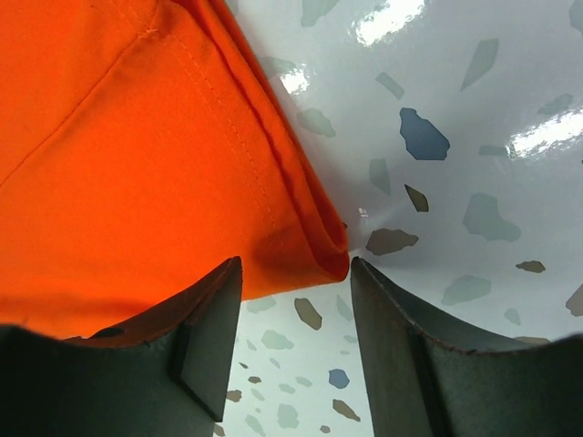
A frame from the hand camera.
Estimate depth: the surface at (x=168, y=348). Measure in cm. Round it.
Maybe 7cm.
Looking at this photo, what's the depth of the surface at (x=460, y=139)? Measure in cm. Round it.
12cm.
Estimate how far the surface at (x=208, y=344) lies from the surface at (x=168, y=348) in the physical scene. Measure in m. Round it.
About 0.03m.
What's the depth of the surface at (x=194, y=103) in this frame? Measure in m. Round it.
I'd say 0.14m.
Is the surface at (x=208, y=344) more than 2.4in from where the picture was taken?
yes
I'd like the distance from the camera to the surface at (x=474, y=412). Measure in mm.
Estimated at 52mm.
